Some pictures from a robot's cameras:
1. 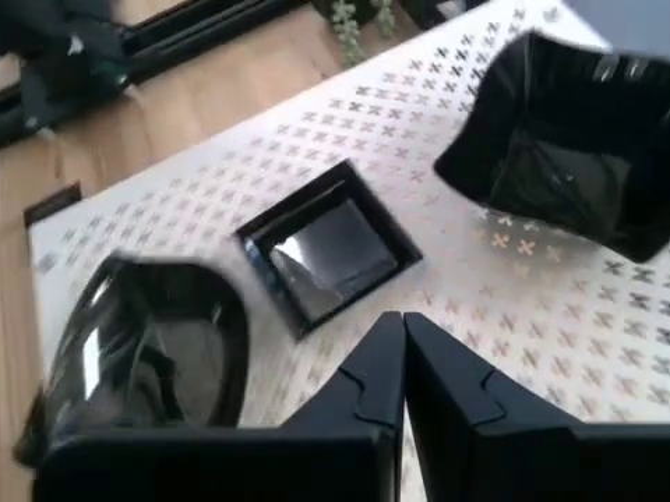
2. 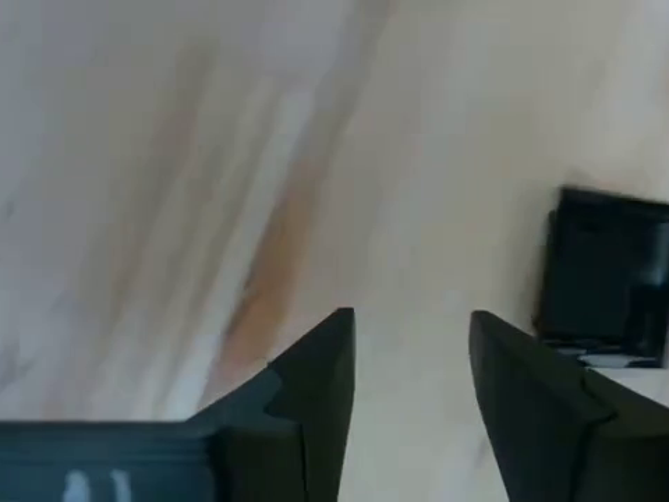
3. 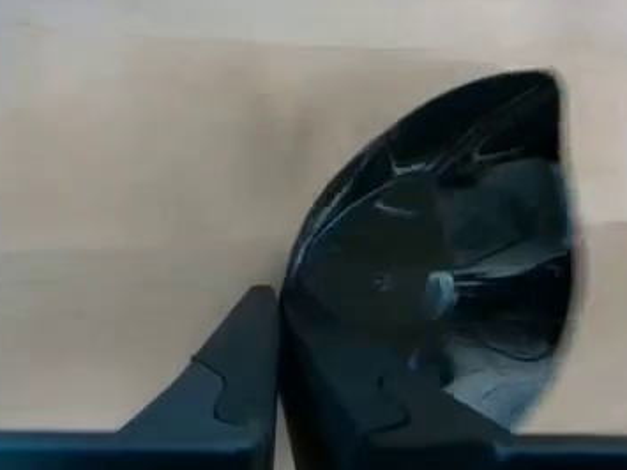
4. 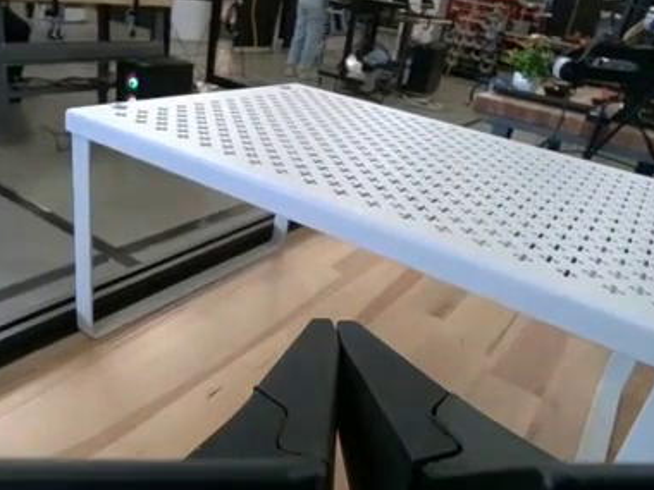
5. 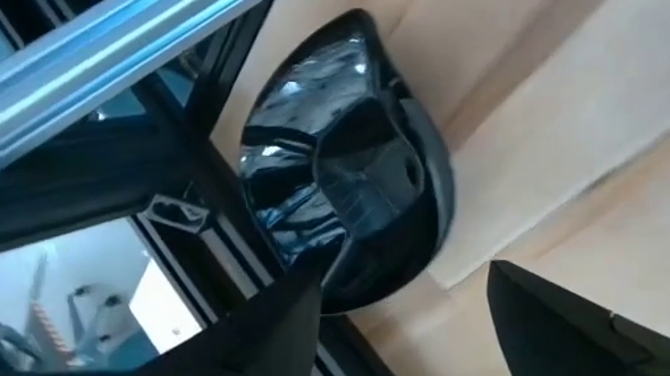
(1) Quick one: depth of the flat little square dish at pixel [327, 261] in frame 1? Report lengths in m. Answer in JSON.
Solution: {"answer_m": 0.197}
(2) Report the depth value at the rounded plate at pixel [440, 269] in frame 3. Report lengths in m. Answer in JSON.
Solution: {"answer_m": 0.125}
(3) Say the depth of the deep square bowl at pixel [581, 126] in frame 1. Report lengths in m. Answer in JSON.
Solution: {"answer_m": 0.191}
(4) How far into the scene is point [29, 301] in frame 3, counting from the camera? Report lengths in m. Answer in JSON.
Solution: {"answer_m": 0.108}
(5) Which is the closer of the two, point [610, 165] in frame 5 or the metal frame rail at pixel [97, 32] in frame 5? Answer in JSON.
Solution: {"answer": "point [610, 165] in frame 5"}
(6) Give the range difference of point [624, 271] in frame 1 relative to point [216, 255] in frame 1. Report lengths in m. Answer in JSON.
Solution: {"answer_m": -0.050}
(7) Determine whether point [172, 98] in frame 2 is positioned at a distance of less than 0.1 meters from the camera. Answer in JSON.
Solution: {"answer": false}
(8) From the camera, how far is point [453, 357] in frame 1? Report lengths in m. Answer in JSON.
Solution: {"answer_m": 0.077}
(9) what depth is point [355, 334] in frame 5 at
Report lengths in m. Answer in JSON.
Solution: {"answer_m": 0.185}
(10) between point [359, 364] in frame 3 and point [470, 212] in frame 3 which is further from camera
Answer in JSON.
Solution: {"answer": "point [470, 212] in frame 3"}
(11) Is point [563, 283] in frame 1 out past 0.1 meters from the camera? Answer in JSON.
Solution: {"answer": true}
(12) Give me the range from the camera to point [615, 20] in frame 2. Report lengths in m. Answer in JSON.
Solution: {"answer_m": 0.156}
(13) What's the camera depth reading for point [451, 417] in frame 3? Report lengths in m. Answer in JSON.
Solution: {"answer_m": 0.065}
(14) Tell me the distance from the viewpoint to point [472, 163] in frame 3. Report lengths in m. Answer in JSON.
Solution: {"answer_m": 0.126}
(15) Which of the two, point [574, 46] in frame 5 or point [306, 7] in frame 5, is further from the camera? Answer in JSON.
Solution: {"answer": "point [306, 7] in frame 5"}
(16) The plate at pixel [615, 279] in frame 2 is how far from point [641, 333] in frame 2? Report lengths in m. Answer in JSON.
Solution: {"answer_m": 0.027}
